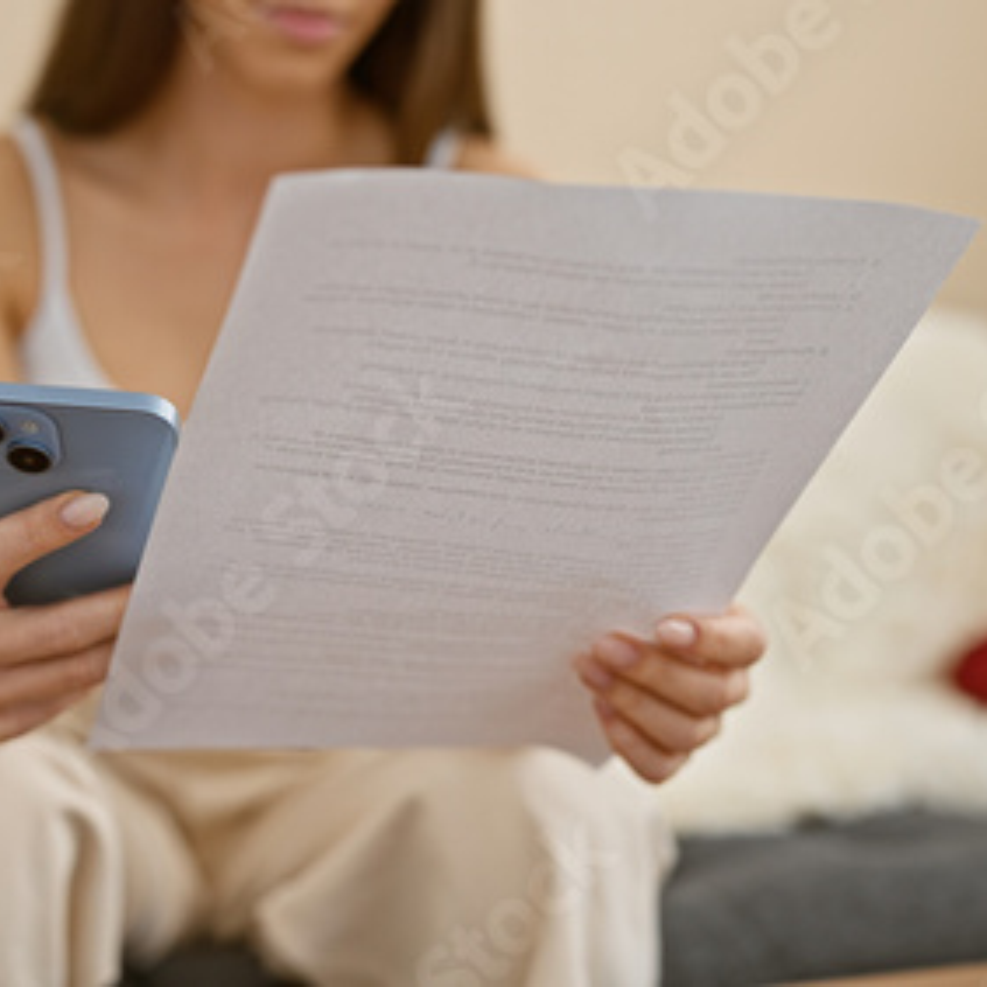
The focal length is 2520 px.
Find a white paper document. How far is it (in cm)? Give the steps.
Position in the image: (495, 446)
Edges: (103, 698), (971, 222)
Span in the image = √((971 − 103)² + (698 − 222)²) = 990 px
Real span ≈ 34.8 cm
Distance from the camera = focal length × real span / span in the image = 2520 × 34.8 / 990 = 88.6 cm
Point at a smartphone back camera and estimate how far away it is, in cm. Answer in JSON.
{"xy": [8, 439], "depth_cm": 85.2}
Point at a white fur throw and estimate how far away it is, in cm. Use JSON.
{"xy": [908, 600], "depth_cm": 168.8}
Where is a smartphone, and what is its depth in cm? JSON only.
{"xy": [64, 460], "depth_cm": 86.6}
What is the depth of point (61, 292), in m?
1.254
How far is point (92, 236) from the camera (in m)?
1.290
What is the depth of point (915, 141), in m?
2.046
